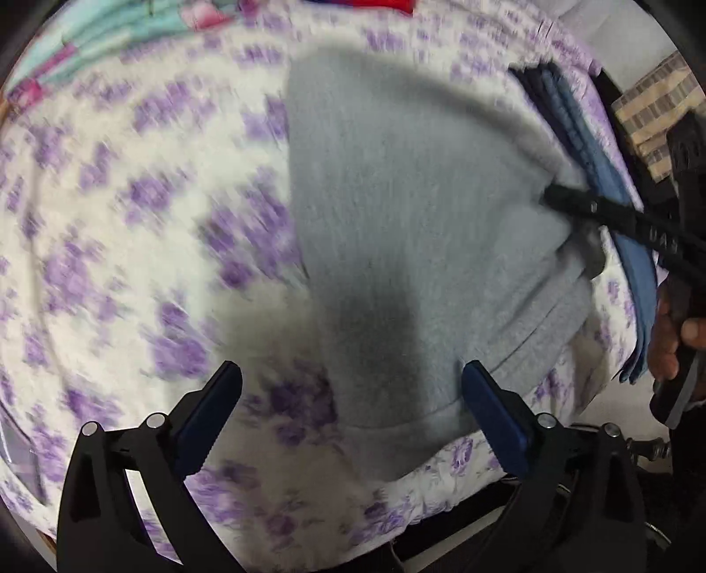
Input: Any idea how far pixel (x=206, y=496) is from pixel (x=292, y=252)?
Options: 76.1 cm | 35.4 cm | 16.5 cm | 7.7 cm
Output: 16.5 cm
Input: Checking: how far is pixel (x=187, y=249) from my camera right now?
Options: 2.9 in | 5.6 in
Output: 5.6 in
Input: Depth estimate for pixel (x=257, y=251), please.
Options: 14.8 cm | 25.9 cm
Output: 14.8 cm
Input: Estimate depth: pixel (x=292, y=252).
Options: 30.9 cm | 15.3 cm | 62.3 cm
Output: 15.3 cm
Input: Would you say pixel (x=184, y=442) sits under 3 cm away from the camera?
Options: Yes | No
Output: No
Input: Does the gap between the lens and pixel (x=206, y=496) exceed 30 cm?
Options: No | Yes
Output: No
